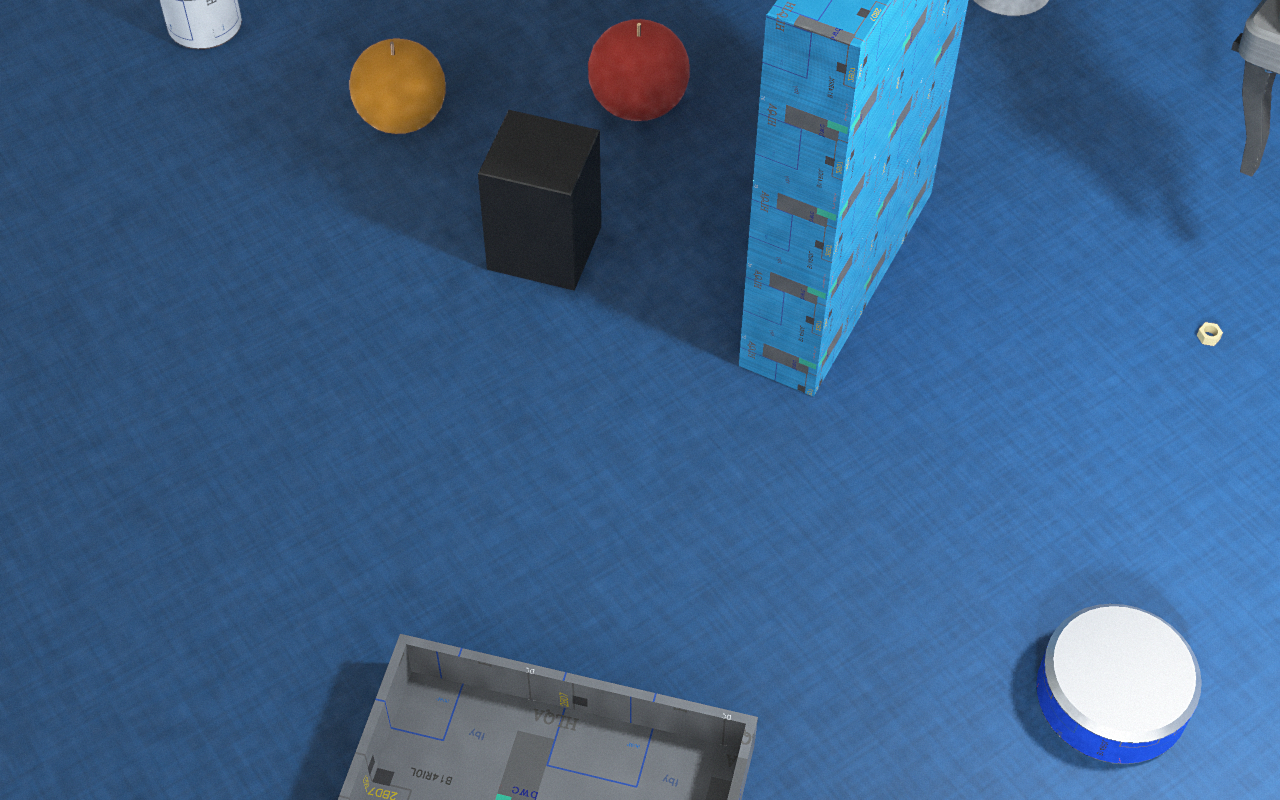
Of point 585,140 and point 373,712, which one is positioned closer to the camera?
point 373,712

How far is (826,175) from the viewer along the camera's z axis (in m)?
1.02

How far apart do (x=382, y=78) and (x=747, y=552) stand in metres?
0.41

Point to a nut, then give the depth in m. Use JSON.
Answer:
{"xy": [1212, 330], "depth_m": 1.207}

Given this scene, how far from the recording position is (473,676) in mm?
1046

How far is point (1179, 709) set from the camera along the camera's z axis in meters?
1.01

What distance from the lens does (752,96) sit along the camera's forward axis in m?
1.33

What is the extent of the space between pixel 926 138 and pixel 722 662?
361 millimetres

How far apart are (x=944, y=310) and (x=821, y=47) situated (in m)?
0.31

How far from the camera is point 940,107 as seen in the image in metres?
1.19

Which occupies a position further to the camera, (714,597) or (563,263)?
(563,263)

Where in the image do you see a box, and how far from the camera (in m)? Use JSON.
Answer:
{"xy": [839, 168], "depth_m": 1.010}

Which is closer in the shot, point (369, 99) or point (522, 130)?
point (522, 130)

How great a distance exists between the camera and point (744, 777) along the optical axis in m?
1.00

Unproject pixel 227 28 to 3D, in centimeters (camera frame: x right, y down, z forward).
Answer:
(-29.6, -26.6, 134.8)

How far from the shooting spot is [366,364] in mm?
1191

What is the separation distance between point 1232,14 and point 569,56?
1.603 ft

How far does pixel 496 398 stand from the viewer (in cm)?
117.6

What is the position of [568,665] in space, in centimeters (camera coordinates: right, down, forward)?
(-4.1, 15.1, 106.7)
